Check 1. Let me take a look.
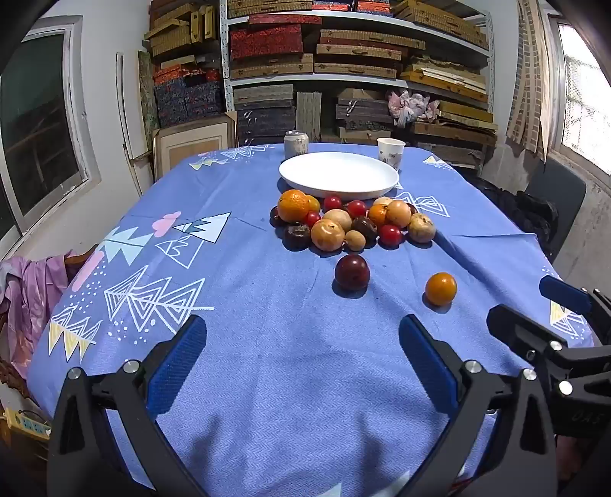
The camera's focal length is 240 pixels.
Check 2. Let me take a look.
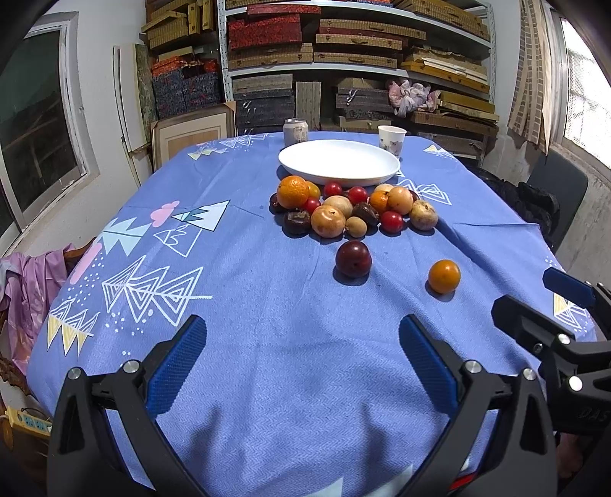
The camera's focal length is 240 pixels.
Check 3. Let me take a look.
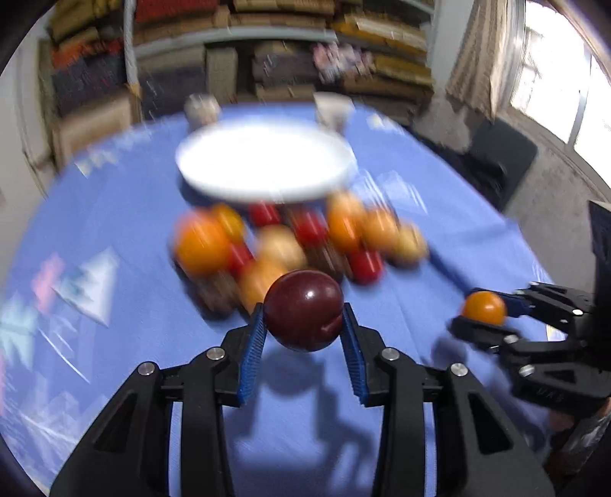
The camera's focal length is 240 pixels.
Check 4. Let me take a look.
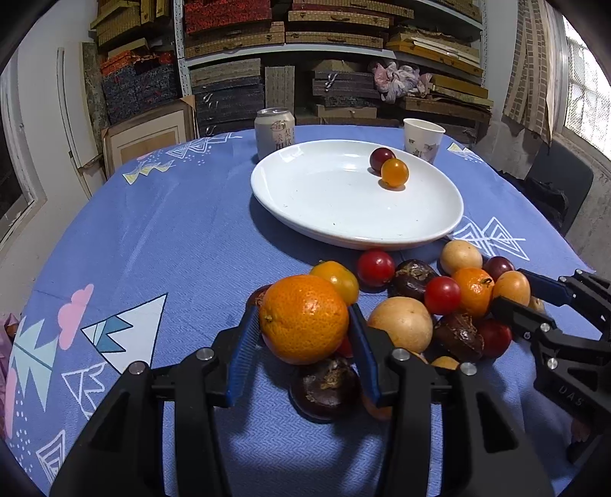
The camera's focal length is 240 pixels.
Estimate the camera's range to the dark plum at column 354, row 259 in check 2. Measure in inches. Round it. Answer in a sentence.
Measured from the camera, the dark plum at column 354, row 259 in check 2 is 10 in away.

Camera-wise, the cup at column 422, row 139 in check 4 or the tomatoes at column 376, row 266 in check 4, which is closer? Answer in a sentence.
Checking the cup at column 422, row 139 in check 4 against the tomatoes at column 376, row 266 in check 4, the one with less depth is the tomatoes.

